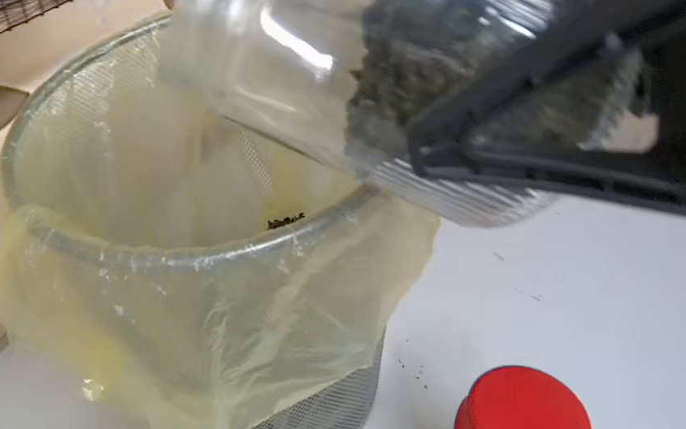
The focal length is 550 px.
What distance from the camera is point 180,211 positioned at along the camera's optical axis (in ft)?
1.50

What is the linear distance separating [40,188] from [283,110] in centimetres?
23.5

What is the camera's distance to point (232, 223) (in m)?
0.48

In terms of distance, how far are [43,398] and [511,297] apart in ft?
1.53

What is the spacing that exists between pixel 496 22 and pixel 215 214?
0.35 meters

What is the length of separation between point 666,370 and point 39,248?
501 mm

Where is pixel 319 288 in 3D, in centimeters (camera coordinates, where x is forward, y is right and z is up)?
(26.4, -1.3, -3.3)

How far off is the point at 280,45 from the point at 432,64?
4.4 centimetres

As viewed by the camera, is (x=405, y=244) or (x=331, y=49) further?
(x=405, y=244)

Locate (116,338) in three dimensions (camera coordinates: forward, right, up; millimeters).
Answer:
(253, -112, -58)

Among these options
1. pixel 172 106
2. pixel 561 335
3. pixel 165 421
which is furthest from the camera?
pixel 561 335

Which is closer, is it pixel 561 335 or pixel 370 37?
pixel 370 37

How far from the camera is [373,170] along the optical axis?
0.17m

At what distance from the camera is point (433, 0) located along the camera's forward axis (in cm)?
15.5

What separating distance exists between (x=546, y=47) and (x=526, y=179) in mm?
34

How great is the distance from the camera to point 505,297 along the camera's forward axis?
1.881ft

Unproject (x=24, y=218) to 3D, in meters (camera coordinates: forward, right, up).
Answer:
(0.251, -0.162, -0.002)

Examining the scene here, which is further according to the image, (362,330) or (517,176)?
(362,330)

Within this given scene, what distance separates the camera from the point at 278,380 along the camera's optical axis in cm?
28.5

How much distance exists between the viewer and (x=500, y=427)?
0.34 meters

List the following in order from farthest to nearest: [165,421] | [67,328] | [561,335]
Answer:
[561,335] → [165,421] → [67,328]

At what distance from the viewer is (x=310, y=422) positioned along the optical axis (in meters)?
0.40

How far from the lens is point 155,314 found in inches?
9.53
